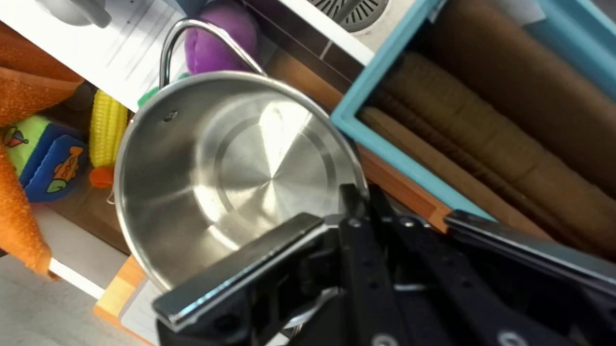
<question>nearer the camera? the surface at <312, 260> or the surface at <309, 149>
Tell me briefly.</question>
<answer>The surface at <312, 260>, by the look of it.</answer>
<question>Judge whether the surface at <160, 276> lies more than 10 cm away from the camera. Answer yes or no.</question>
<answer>yes</answer>
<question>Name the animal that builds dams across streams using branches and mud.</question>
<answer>A beaver</answer>
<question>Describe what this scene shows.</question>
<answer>A gripper reaches in from the bottom of the view, with its jaws near the rim of a shiny metal pot. Colourful toy-like items and an orange cloth are on the left, and a light blue container holding folded brown material is on the right.</answer>
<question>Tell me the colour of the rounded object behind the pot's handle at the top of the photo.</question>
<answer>It is purple.</answer>
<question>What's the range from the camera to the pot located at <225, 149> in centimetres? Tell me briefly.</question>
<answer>20.2 cm or so.</answer>
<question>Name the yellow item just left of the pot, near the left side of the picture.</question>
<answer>A toy corn cob</answer>
